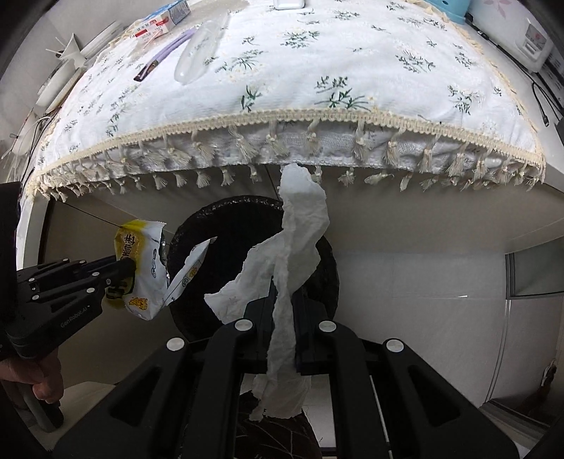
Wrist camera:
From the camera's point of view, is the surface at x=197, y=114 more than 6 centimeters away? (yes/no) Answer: yes
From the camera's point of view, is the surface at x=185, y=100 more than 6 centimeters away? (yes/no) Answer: yes
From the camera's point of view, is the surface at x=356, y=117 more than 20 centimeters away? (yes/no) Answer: no
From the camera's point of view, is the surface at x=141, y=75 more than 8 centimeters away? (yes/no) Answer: yes
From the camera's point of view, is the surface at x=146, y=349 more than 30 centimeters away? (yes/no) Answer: yes
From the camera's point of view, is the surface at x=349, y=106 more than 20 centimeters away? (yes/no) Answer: no
